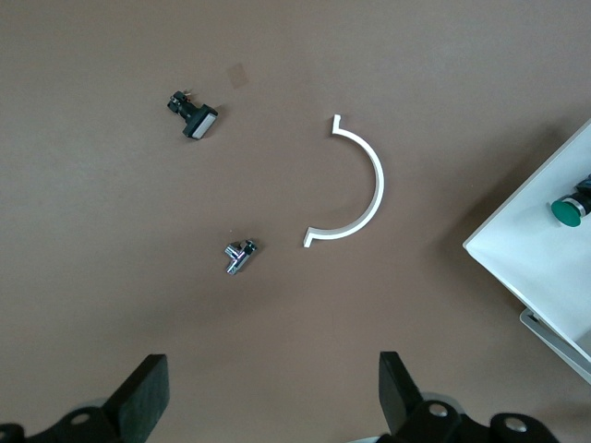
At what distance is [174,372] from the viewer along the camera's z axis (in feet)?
1.988

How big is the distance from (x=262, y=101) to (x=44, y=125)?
32.2 cm

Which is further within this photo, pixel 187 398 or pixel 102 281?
pixel 187 398

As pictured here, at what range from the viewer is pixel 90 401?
2.034 feet

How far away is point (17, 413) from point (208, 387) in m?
0.348

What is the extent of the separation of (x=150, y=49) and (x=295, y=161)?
25.3 cm

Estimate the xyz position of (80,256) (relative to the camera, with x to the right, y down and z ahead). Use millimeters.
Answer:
(-345, 48, 562)

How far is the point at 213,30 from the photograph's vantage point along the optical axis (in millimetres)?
483

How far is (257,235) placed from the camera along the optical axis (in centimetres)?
54.8

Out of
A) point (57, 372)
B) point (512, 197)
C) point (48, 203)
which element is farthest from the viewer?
point (57, 372)

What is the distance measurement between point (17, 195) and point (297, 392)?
0.547m

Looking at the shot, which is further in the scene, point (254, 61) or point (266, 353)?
point (266, 353)

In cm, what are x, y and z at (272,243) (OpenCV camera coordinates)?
(-3.9, 2.7, 55.0)

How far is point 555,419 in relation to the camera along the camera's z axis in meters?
0.605

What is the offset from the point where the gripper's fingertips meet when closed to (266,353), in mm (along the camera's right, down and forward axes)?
(-43, 150, 429)

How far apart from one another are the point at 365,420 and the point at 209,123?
55.1 cm

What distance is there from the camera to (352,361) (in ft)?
1.943

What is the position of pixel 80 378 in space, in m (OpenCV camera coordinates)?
(-0.377, 0.266, 0.613)

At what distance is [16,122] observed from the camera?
51.8cm

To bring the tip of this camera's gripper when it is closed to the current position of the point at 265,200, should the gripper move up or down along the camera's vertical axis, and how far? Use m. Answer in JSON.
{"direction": "up", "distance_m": 0.099}

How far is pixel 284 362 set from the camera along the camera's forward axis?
0.596 m

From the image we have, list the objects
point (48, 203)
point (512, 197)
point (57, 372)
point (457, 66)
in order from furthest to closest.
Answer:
point (57, 372) > point (48, 203) > point (457, 66) > point (512, 197)

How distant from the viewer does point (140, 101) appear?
507mm

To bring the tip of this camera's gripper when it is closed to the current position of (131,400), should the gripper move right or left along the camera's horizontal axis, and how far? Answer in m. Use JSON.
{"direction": "left", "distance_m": 0.045}

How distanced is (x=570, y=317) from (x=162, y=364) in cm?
53.8

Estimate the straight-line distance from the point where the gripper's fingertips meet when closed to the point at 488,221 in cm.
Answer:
39.0
